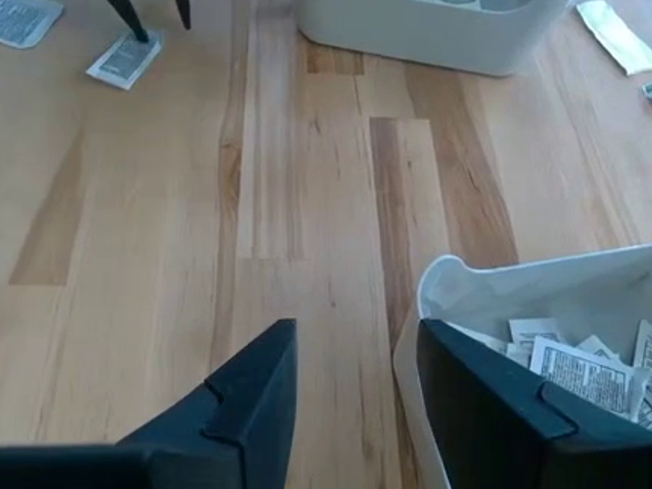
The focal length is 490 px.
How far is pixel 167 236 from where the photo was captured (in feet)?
0.950

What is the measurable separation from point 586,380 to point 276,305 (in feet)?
0.562

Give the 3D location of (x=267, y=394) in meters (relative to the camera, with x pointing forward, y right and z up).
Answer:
(0.071, -0.009, -0.022)

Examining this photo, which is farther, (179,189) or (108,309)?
(179,189)

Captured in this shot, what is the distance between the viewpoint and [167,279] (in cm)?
27.7

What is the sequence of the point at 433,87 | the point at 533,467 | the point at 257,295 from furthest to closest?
the point at 433,87 > the point at 257,295 > the point at 533,467

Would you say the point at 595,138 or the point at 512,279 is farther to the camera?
the point at 595,138

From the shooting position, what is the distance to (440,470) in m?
0.232

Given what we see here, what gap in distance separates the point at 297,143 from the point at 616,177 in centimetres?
22.6

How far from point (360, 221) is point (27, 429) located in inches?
8.33

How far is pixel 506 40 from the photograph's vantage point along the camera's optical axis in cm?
34.9

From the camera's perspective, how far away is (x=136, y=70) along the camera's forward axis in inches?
13.64

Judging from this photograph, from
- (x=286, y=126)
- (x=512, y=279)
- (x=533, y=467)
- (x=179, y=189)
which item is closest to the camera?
(x=533, y=467)

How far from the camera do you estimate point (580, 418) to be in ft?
0.206

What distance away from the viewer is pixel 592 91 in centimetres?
38.6

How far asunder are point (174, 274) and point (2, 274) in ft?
0.311

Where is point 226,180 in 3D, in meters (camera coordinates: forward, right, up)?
(0.312, -0.064, 0.040)

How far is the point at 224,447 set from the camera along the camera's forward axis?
55 millimetres

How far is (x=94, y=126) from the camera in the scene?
32.1 cm

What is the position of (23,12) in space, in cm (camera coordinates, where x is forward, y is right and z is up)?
(36.0, -22.5, 17.2)

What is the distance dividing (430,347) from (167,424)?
0.053 metres

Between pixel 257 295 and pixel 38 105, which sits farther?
pixel 38 105

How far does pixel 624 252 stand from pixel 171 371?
0.244 meters
